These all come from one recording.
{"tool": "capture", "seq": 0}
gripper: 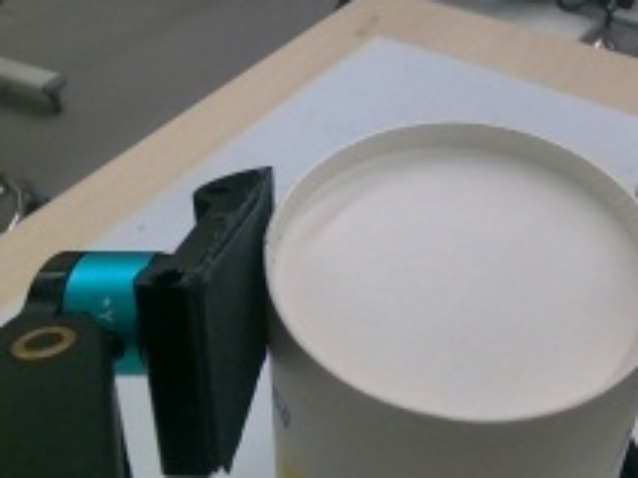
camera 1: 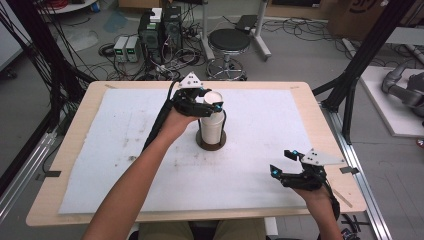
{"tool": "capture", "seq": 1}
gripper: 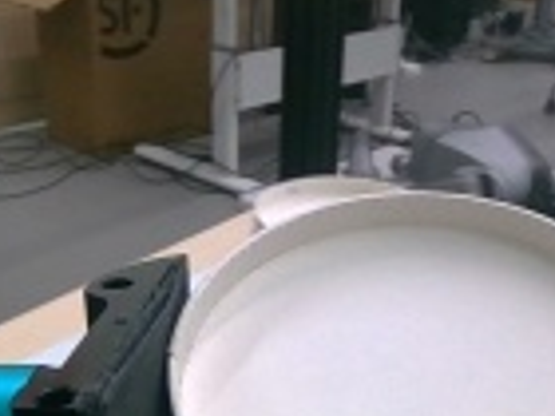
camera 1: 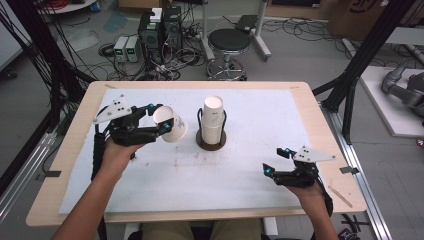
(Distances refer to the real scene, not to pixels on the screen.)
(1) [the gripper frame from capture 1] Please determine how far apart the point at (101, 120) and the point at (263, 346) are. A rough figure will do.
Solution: 103 inches
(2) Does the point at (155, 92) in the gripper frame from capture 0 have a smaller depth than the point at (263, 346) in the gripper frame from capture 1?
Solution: no
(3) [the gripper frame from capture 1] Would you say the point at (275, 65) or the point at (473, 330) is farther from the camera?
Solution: the point at (275, 65)
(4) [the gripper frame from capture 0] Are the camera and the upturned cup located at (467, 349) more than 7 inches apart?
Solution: no
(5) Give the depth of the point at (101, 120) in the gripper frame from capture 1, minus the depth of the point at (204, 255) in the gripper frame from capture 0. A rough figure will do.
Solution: 101 inches
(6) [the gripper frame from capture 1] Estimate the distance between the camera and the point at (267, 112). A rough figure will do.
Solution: 116 inches
